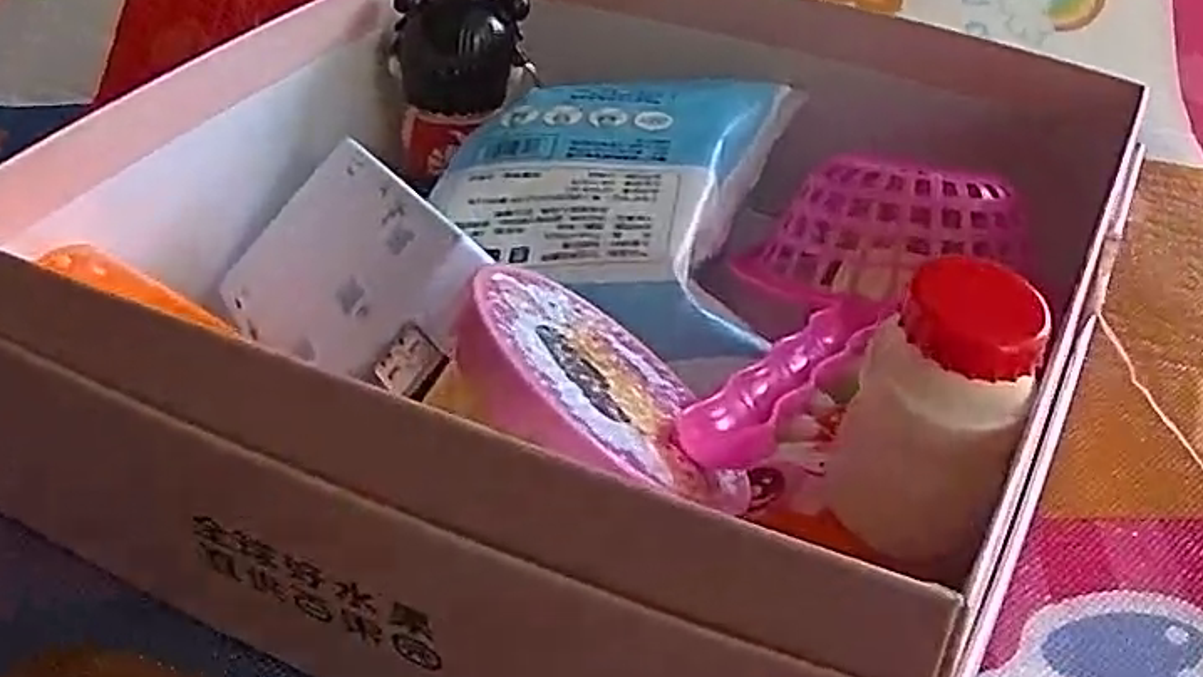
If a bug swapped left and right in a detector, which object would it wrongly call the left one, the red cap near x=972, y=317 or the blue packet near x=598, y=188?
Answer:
the red cap
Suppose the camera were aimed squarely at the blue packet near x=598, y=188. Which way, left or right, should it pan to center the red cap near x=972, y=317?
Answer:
right
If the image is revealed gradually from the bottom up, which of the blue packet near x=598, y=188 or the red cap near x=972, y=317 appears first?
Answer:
the red cap
